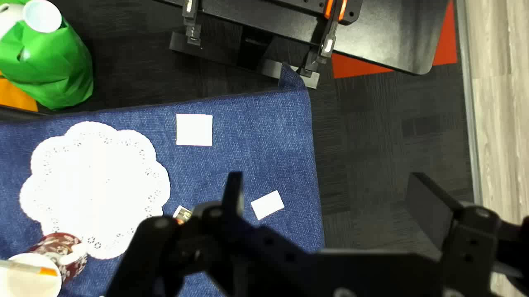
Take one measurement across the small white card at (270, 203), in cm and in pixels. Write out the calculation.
True span ≈ 5.9 cm
Opposite edges: (254, 211), (281, 198)
Span in the image = √((281 − 254)² + (211 − 198)²) = 30 px
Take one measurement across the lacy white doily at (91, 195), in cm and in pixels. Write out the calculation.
True span ≈ 20.8 cm
Opposite edges: (74, 235), (121, 130)
Span in the image = √((121 − 74)² + (235 − 130)²) = 115 px
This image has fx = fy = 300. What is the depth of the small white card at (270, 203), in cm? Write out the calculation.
Depth = focal length × true span / span in the image = 300 × 5.9 / 30 = 59.0 cm
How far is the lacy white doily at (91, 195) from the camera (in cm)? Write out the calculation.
Depth = focal length × true span / span in the image = 300 × 20.8 / 115 = 54.3 cm
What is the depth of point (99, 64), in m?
1.19
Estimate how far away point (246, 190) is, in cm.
58.4
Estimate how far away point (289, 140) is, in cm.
58.7
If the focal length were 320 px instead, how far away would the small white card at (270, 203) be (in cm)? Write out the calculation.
Depth = focal length × true span / span in the image = 320 × 5.9 / 30 = 62.9 cm
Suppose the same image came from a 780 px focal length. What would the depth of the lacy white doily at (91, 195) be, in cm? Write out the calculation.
Depth = focal length × true span / span in the image = 780 × 20.8 / 115 = 141.1 cm
